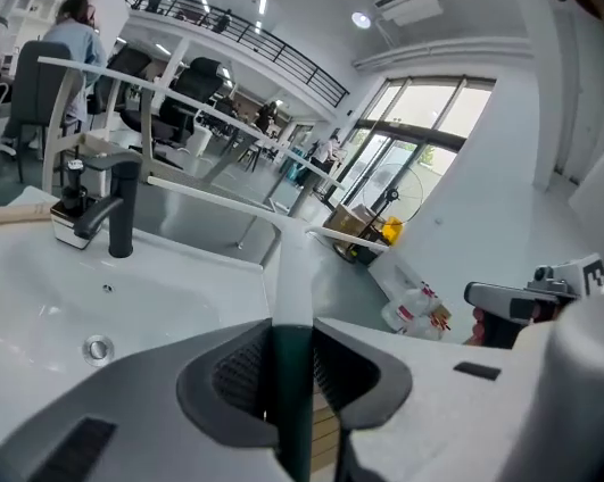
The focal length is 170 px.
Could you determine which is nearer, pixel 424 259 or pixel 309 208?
pixel 424 259

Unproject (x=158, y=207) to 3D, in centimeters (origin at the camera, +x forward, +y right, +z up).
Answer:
(94.2, -98.1, 23.1)

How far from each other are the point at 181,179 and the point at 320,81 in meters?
6.127

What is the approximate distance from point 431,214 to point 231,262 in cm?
274.4

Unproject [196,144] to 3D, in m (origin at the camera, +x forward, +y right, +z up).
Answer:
(1.898, -1.424, 1.321)

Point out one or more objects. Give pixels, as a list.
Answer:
- squeegee [290,279]

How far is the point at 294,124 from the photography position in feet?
20.919

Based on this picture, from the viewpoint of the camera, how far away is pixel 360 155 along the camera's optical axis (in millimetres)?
4118

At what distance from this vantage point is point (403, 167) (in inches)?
120.58

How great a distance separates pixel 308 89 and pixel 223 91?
2752 millimetres

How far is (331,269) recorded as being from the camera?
186.1 centimetres

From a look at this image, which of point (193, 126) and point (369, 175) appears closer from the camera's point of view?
point (193, 126)

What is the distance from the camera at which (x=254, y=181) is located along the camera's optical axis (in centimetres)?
262.8

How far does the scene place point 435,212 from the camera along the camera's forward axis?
6.980 feet

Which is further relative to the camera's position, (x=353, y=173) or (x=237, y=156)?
(x=353, y=173)

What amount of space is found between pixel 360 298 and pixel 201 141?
278.1 cm

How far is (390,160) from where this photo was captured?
11.118 ft

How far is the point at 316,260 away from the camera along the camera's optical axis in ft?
5.994
